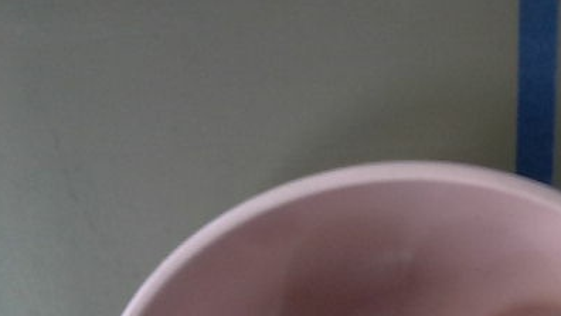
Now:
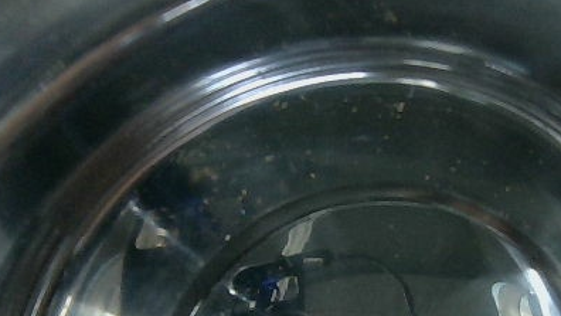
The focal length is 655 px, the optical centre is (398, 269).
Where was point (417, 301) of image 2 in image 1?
out of view
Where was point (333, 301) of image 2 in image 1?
out of view
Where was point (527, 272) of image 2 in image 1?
out of view
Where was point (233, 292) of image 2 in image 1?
out of view
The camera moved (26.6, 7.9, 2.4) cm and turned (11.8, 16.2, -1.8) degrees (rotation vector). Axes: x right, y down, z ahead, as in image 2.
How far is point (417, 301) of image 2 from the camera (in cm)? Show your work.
Match in image 1: out of view, so can't triangulate
Estimated depth ≈ 20.1 cm
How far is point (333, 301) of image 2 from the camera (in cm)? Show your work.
Match in image 1: out of view, so can't triangulate
Estimated depth ≈ 19.5 cm
